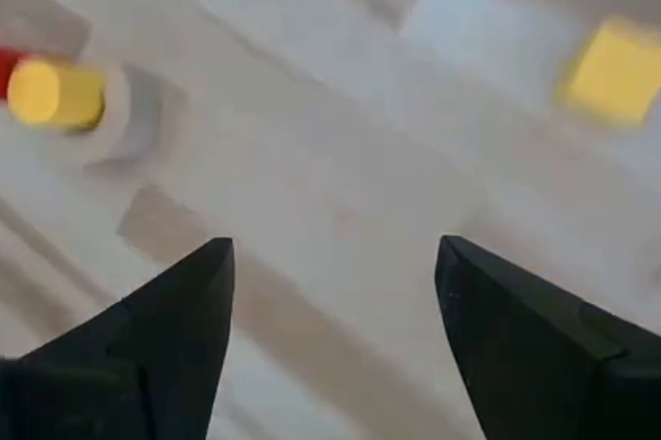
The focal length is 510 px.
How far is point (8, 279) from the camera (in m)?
0.31
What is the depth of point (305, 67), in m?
0.26
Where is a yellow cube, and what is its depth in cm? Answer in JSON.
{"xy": [615, 81], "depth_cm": 20.3}
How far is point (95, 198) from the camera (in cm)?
29.4
